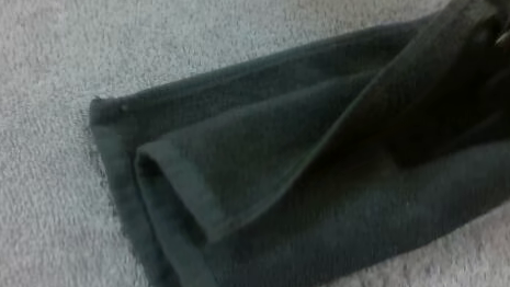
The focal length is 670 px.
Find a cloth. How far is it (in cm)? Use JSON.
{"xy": [259, 186], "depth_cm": 32.0}
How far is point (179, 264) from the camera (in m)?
0.294
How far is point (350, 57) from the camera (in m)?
0.375
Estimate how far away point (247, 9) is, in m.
0.362
